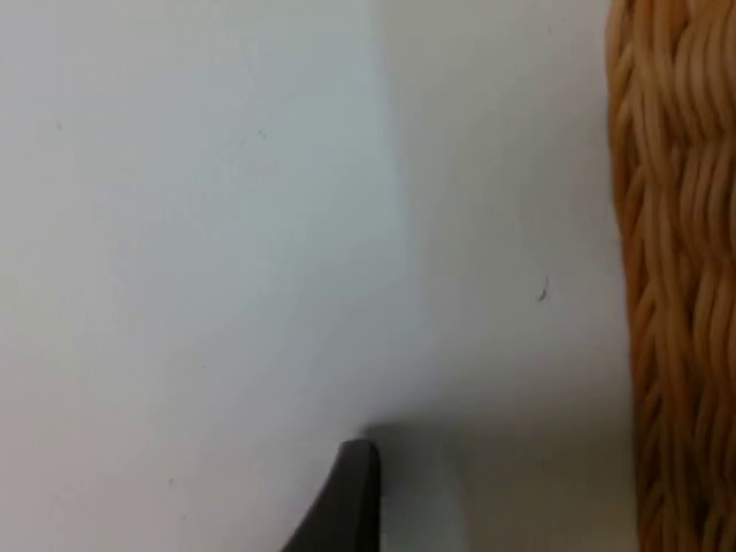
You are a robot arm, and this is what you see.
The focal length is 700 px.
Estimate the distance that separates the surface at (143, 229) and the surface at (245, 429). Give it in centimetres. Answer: Best guess: 3.7 cm.
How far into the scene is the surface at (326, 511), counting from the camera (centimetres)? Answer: Roughly 9.1 cm.
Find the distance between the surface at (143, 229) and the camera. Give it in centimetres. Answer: The depth is 10.9 cm.
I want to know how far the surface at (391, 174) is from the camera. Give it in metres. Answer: Close to 0.113 m.
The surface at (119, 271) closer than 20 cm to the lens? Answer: yes
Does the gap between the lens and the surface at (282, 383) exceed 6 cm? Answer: yes
